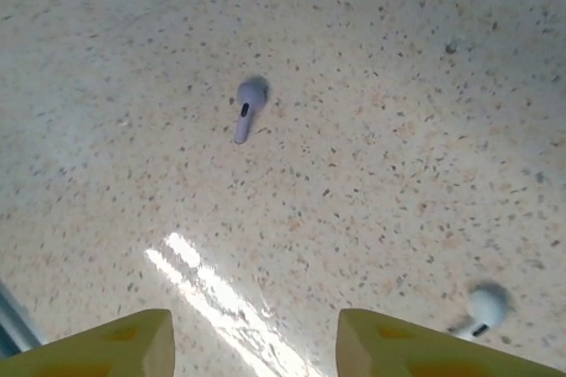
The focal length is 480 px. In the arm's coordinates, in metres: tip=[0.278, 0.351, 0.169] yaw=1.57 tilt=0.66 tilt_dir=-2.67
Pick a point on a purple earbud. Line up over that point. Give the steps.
Purple earbud: at (252, 93)
Going straight down, the gripper lands at: (359, 258)
Gap right in the picture ≈ -0.053 m
Gap up in the picture ≈ 0.087 m
Picture right, in the arm's axes = (cos(yaw), sin(yaw)) = (cos(1.57), sin(1.57)) = (0.001, 1.000)
Picture up, in the arm's axes = (-sin(yaw), cos(yaw)) = (-1.000, 0.001)
Move = gap right × picture right + gap up × picture up = -0.053 × (0.001, 1.000) + 0.087 × (-1.000, 0.001) = (-0.087, -0.053) m
New position = tip + move = (0.278, 0.351) + (-0.087, -0.053) = (0.191, 0.298) m
Distance to move = √((-0.087)² + (-0.053)²) = 0.102 m
Lined up before moving (within 0.02 m)? 0.102 ≥ 0.02, so no
